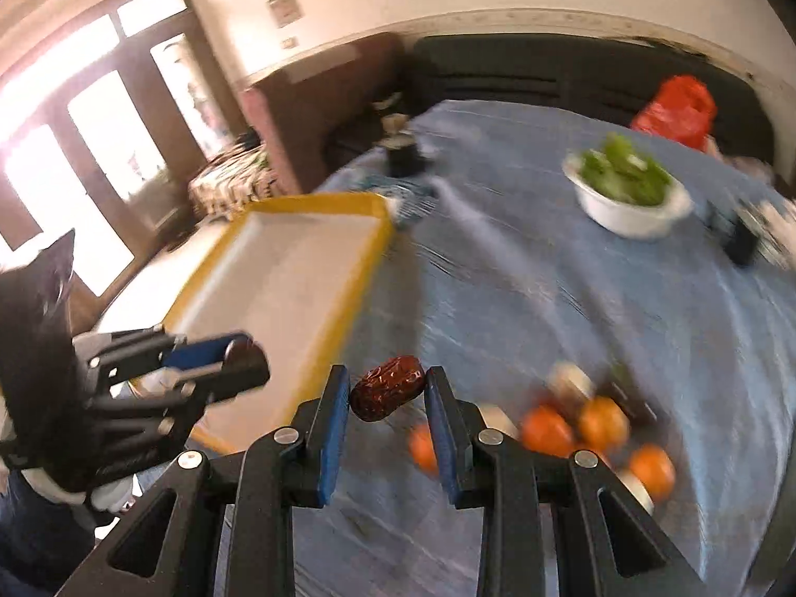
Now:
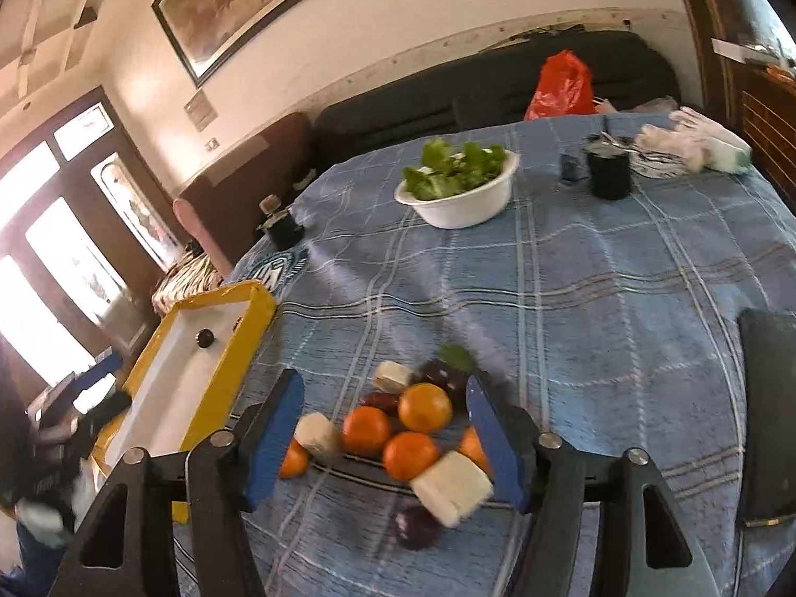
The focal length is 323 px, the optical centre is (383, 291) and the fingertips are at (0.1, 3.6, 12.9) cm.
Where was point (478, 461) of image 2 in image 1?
[647, 485]
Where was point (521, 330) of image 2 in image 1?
[675, 367]
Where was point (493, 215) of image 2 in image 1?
[656, 238]
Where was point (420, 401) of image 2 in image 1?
[610, 420]
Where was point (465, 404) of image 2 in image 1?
[634, 429]
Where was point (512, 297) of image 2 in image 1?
[668, 331]
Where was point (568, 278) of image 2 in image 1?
[708, 330]
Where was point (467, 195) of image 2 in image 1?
[642, 209]
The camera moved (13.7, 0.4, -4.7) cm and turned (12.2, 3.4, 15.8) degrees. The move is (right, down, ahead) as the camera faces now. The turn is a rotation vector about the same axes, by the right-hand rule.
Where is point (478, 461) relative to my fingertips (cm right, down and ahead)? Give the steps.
Match in image 1: (647, 485)
Lens distortion: too large to triangulate
Depth ~ 15.4 cm
Right of the camera ~ 5.2 cm
Down from the camera ~ 9.3 cm
From the fingertips = (right, down, depth) - fingertips = (5.2, 9.3, 15.4) - (0.1, 3.6, 12.9) = (5.1, 5.7, 2.5) cm
Between the fingers? no
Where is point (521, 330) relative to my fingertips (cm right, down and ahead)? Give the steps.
Match in image 1: (675, 367)
Lens distortion: too large to triangulate
Depth ~ 22.6 cm
Right of the camera ~ 10.4 cm
Down from the camera ~ 2.9 cm
From the fingertips = (right, down, depth) - fingertips = (10.4, 2.9, 22.6) - (0.1, 3.6, 12.9) = (10.3, -0.7, 9.7) cm
Between the fingers? no
